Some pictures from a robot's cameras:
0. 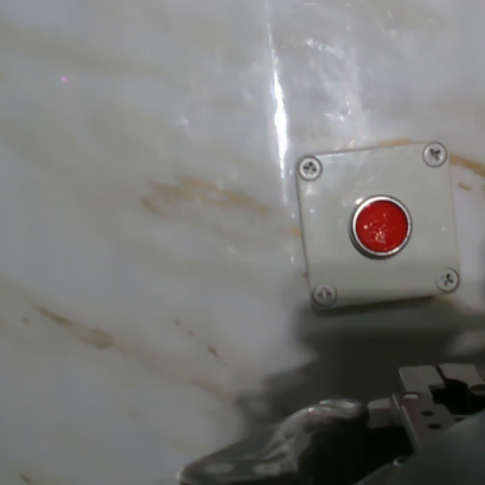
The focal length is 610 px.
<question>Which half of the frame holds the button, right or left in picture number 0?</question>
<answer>right</answer>
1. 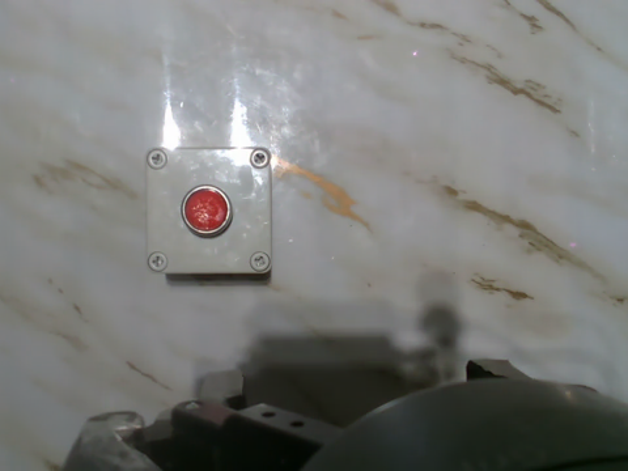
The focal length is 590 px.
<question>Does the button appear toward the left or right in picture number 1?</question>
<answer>left</answer>
